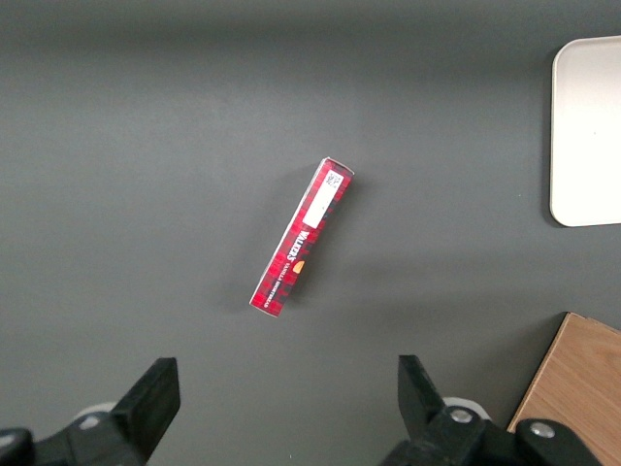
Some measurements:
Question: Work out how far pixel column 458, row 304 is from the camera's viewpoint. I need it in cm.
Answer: 58 cm

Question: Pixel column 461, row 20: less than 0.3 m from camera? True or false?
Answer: false

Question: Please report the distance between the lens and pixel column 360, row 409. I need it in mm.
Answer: 610 mm

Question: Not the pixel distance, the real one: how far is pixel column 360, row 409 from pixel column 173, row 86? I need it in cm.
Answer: 57 cm

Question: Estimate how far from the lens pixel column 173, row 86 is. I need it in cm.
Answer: 53 cm

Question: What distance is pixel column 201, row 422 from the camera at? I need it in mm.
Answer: 612 mm

